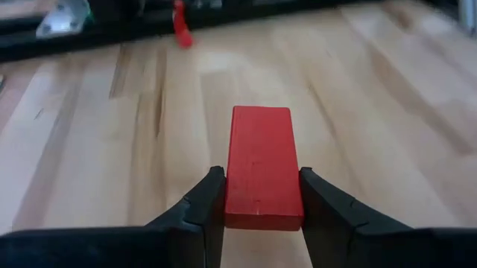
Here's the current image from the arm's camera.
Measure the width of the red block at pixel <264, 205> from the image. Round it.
Approximately 3 centimetres
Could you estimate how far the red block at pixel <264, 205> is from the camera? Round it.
Approximately 9 centimetres
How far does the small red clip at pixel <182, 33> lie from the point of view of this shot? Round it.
Approximately 27 centimetres
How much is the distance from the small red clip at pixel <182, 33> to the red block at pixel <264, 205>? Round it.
Approximately 24 centimetres
